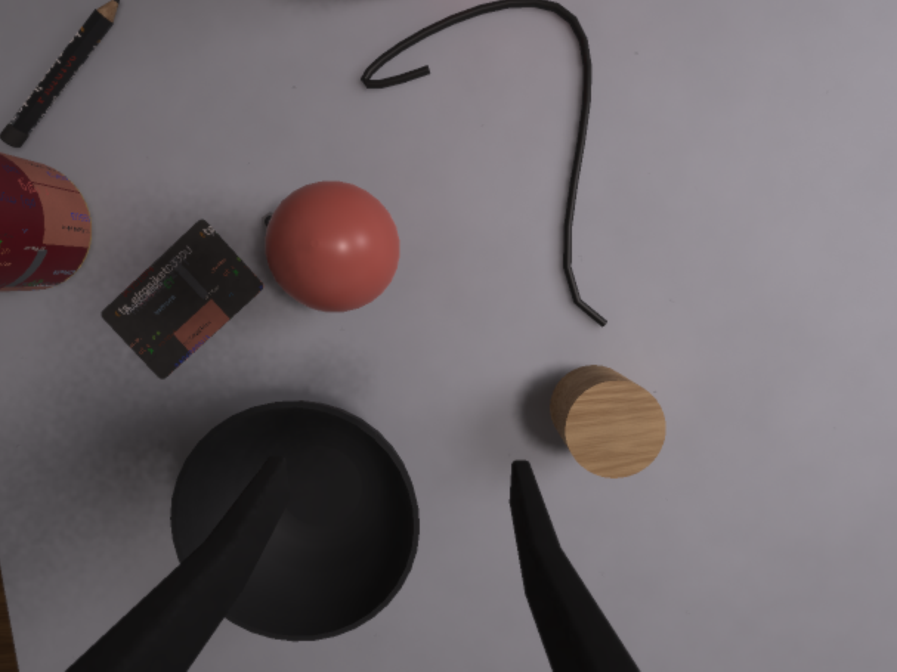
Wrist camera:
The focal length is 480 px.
Prompt: Relative to where the hand is now, is the card at (182, 299) left or right?
Response: It's left for the card at (182, 299).

Prompt: For the cylinder at (608, 421), what's the left/right correction for the gripper?
Response: Probably 9.2 centimeters right.

Prompt: How far is the ball at (333, 247) from my fingertips?
Response: Around 12.4 centimeters, I'd say.

Prompt: Operator question: is the bowl at (324, 525) on the right of the gripper? Answer yes or no.
Response: no

Prompt: Teleop check: in the wrist view, should I jog up or down to line up with the card at (182, 299), and how far?
Response: 0.4 centimeters up relative to the gripper axis.

